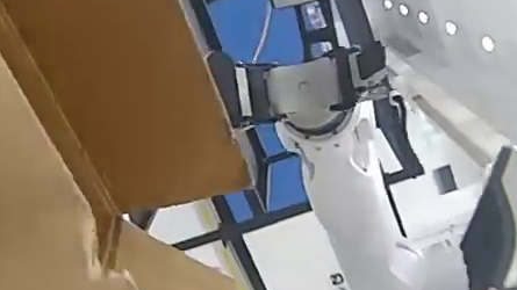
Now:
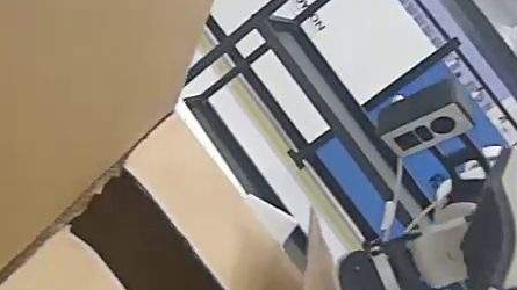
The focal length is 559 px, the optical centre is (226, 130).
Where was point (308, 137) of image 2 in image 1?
hidden
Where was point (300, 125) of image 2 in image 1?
out of view
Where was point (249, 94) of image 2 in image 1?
out of view
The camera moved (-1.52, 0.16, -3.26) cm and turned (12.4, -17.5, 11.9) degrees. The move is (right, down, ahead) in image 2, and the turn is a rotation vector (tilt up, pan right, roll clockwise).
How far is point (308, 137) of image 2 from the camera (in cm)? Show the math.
Match in image 1: hidden, so can't triangulate
Depth ≈ 335.0 cm
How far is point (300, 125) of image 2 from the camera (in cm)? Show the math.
Match in image 1: out of view, so can't triangulate
Depth ≈ 334.7 cm
